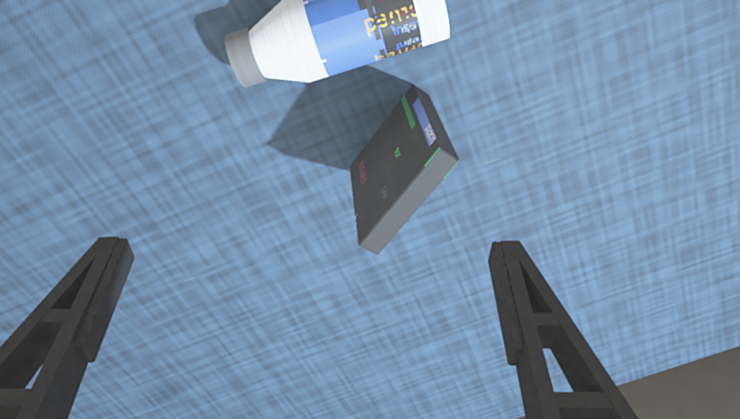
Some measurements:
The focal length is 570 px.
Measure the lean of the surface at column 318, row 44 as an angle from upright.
86 deg
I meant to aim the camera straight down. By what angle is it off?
33 deg
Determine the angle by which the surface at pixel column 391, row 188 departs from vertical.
0 deg
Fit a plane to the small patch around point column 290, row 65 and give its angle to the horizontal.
28 deg
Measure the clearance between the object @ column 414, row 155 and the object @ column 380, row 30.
0.029 meters
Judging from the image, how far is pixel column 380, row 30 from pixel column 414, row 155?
0.067 meters
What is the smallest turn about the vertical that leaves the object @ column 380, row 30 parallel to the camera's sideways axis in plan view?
16 deg
